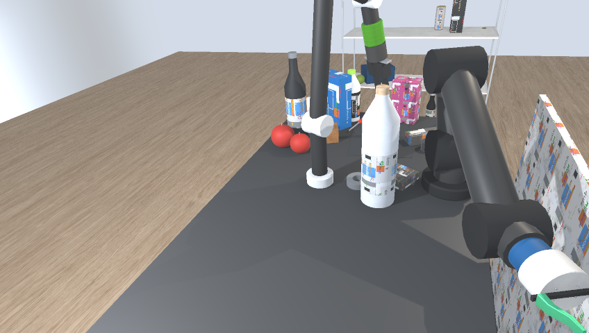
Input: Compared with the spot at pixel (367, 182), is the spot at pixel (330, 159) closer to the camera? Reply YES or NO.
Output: NO
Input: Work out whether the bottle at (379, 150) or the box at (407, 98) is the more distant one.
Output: box
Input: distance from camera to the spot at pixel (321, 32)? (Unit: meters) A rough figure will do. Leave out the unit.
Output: 0.84
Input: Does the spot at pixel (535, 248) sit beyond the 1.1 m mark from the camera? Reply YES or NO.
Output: NO
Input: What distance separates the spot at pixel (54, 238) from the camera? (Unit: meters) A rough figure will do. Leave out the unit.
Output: 2.26
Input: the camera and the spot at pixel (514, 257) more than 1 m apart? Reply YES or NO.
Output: NO
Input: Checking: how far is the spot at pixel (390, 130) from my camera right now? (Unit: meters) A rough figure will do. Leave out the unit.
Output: 0.82
